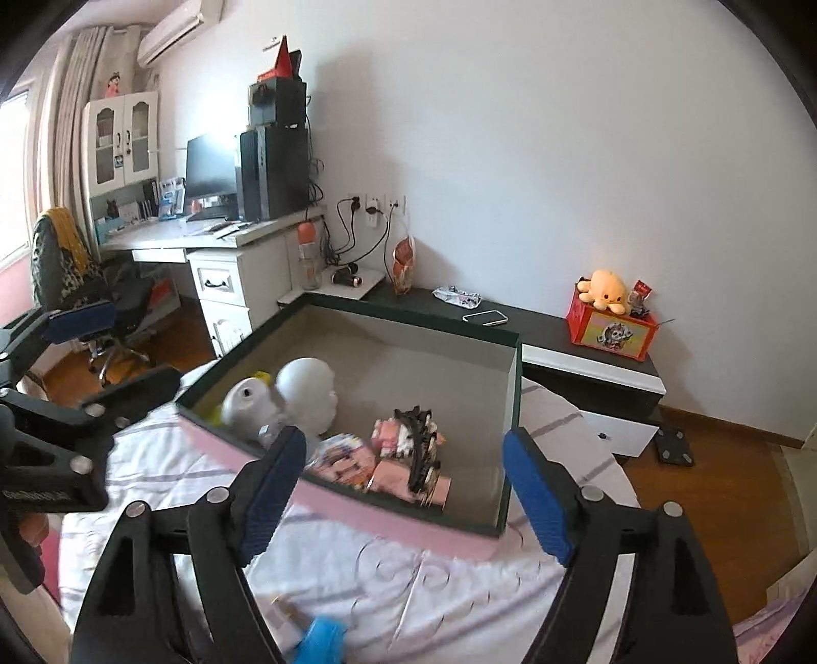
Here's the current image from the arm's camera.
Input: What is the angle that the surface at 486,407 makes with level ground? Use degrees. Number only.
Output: 1
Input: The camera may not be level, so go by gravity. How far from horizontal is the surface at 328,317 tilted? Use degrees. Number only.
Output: 77
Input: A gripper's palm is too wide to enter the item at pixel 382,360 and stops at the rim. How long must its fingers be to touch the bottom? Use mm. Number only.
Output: 50
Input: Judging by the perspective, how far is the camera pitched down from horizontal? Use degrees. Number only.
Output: 32
